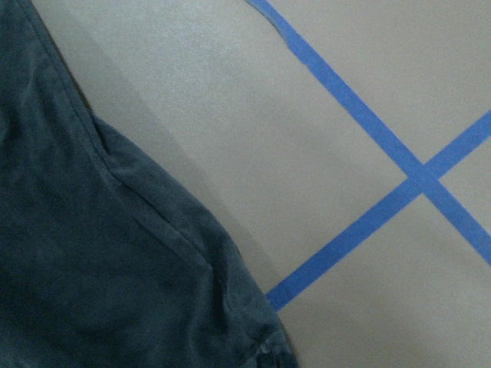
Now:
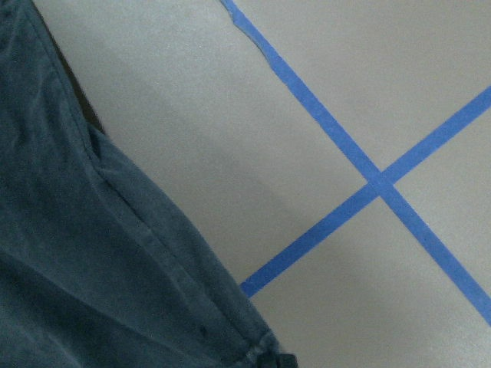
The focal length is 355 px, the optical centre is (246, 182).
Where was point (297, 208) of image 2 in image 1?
[324, 209]
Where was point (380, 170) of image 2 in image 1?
[422, 162]
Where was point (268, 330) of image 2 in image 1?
[298, 361]
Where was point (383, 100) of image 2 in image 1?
[422, 81]
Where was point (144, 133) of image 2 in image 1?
[141, 124]
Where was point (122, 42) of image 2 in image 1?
[116, 22]
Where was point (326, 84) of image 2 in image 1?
[353, 65]
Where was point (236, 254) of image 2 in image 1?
[252, 265]
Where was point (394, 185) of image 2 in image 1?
[440, 179]
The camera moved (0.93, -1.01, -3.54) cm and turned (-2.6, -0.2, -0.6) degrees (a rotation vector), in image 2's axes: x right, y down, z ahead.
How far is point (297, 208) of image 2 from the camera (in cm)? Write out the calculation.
Same point in image 1: (324, 209)
Lens distortion: small
Without the rotation = (324, 209) rotated by (2.6, 0.2, 0.6) degrees = (325, 194)
Parallax in x = 325 - 297 = 28 px
Pixels from centre = 325 - 246 = 79 px
Depth = (focal length · move right - pixels from centre · move ahead) / parallax = (355 · 0.93 - 79 · (-3.54)) / 28 = (330.15 - (-279.66)) / 28 = 609.81 / 28 = 21.8 cm
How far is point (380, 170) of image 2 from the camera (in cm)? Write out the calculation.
Same point in image 1: (422, 162)
Lens distortion: small
Without the rotation = (422, 162) rotated by (2.6, 0.2, 0.6) degrees = (424, 148)
Parallax in x = 424 - 380 = 44 px
Pixels from centre = 424 - 246 = 178 px
Depth = (focal length · move right - pixels from centre · move ahead) / parallax = (355 · 0.93 - 178 · (-3.54)) / 44 = (330.15 - (-630.12)) / 44 = 960.27 / 44 = 21.8 cm
